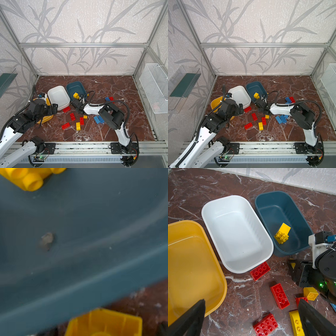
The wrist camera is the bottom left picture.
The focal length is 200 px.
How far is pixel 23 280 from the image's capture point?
0.107m

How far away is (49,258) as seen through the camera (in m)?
0.108

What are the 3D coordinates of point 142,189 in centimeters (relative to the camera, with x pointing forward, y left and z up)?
(10.2, -3.1, 3.1)

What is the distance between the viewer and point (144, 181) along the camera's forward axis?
101 mm

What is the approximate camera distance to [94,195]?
107mm

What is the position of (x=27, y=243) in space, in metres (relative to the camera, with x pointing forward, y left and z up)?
(0.113, 0.030, 0.005)

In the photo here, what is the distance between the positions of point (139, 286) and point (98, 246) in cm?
6.1

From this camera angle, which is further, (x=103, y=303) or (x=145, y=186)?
(x=145, y=186)

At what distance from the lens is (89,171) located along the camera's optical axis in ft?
0.353

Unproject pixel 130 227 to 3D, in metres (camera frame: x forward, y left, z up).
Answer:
(0.101, -0.024, 0.012)

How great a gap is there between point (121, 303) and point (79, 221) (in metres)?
0.045

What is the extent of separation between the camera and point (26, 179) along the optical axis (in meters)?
0.101

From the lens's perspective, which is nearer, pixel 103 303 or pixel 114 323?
pixel 103 303

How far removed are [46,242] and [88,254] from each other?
2.4 centimetres

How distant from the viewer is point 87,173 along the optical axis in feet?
0.354

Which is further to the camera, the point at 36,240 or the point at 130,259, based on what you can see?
the point at 36,240

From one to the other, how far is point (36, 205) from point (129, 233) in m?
0.053

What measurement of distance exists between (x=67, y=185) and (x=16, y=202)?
3.0 centimetres

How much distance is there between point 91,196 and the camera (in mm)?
107

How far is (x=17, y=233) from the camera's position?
114mm
